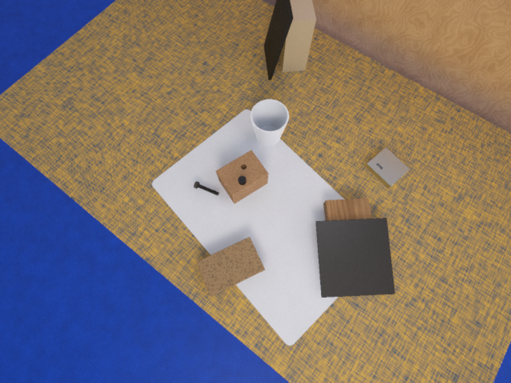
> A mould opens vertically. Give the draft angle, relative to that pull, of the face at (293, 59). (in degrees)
0
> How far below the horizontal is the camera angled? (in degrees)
71
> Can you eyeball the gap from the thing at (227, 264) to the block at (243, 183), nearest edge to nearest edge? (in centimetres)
8
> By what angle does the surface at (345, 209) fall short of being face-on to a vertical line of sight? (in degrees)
0
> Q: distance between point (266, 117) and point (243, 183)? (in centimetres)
18
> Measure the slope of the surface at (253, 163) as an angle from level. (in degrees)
0
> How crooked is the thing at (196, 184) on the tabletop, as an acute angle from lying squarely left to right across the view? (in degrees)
24
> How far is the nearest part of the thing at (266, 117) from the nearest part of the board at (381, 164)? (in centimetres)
19
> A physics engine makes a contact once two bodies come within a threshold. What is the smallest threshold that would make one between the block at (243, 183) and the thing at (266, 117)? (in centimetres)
4
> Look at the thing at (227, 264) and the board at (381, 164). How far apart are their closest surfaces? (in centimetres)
29
